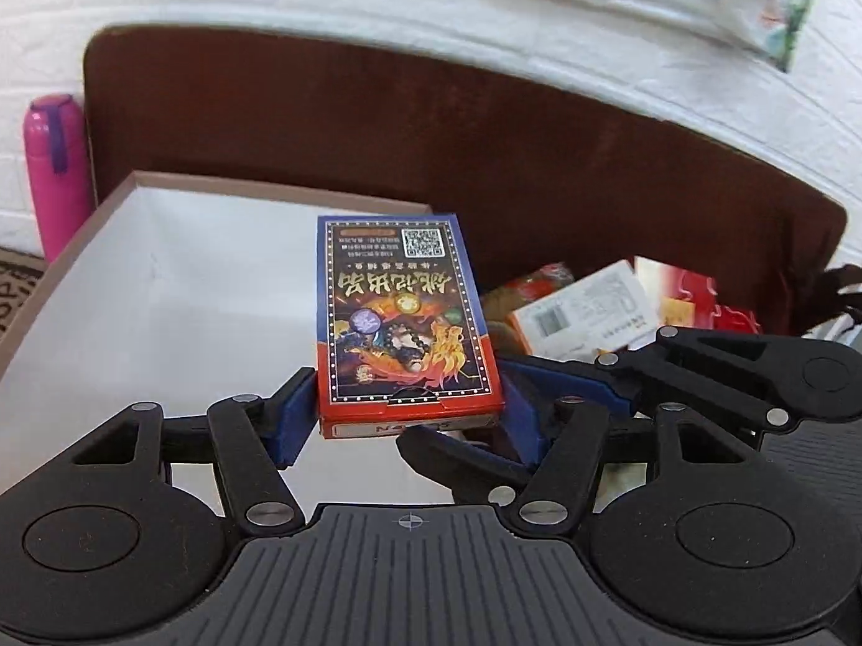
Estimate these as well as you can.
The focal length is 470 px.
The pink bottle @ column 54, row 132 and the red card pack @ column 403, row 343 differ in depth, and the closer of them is the red card pack.
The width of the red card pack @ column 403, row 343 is 2 inches.
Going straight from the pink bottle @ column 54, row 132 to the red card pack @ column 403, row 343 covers 14 inches.
